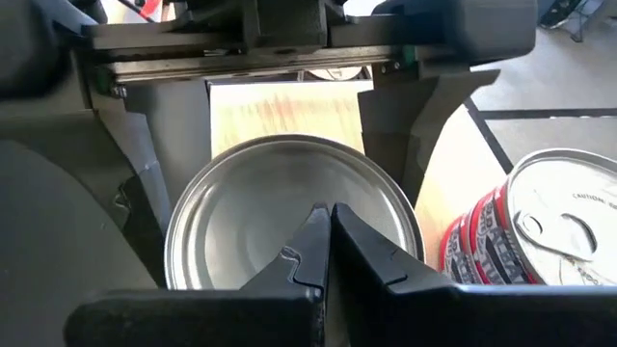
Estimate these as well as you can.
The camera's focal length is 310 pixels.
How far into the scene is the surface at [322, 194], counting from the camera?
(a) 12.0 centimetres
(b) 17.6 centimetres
(a)
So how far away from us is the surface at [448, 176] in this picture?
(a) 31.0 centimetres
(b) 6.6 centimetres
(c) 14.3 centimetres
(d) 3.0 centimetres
(a)
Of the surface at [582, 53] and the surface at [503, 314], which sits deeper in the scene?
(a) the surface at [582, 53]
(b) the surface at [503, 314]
(a)
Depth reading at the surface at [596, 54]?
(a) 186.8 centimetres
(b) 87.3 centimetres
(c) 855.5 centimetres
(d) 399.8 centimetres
(a)
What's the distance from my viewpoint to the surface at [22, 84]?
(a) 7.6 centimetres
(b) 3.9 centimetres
(a)
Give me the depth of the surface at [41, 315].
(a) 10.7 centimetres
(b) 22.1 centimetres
(b)
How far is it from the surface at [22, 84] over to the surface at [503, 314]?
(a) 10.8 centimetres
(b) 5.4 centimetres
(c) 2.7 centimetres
(a)
